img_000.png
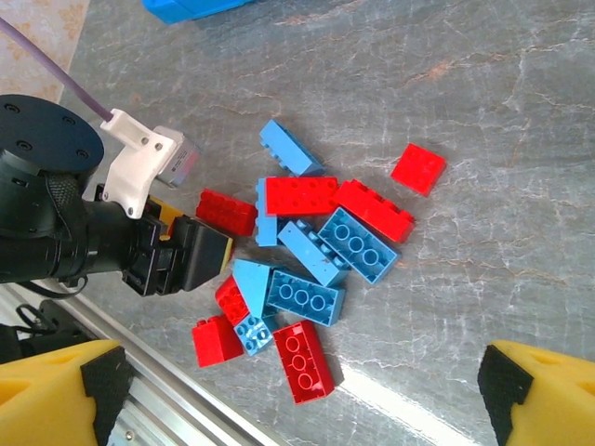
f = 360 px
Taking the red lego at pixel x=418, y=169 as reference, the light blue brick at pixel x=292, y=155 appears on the left side in the photo.
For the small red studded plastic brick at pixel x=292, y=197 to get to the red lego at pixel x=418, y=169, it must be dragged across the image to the right.
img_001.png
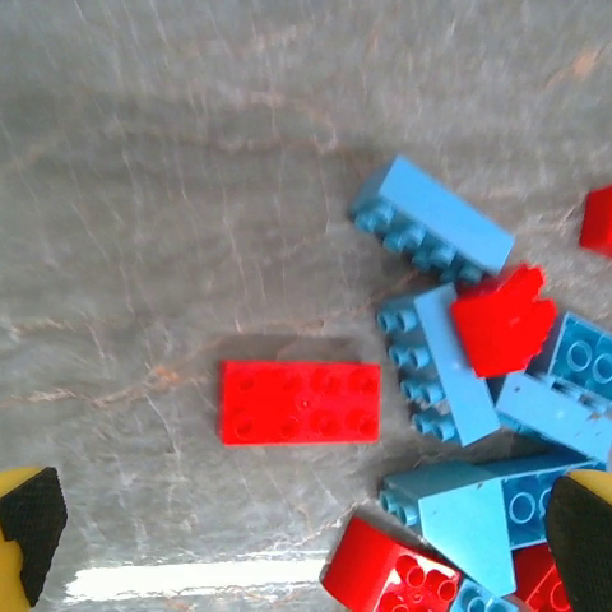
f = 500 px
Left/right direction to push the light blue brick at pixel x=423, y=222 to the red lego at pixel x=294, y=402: left.
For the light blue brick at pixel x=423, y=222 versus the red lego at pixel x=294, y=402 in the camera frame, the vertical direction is up.
